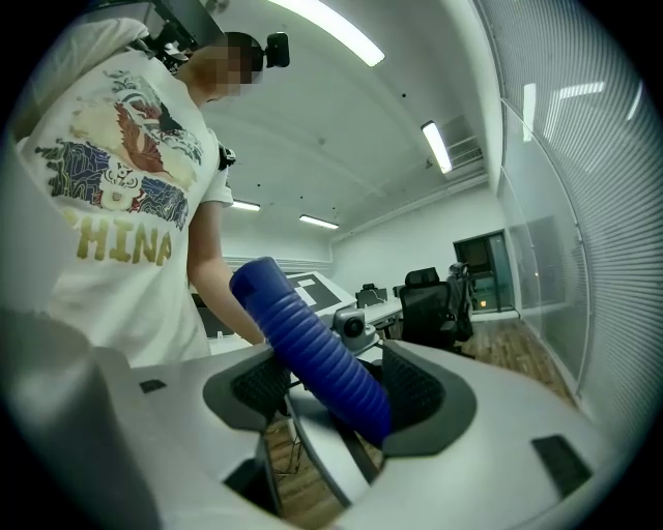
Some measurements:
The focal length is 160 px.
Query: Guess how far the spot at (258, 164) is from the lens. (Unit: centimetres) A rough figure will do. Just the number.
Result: 273
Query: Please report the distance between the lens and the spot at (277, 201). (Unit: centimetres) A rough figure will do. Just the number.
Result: 399
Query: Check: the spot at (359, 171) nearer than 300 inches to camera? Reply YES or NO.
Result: YES
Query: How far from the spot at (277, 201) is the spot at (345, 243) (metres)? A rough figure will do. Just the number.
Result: 2.81
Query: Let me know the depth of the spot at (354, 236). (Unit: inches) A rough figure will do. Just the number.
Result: 213
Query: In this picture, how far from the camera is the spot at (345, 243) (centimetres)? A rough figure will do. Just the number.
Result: 568
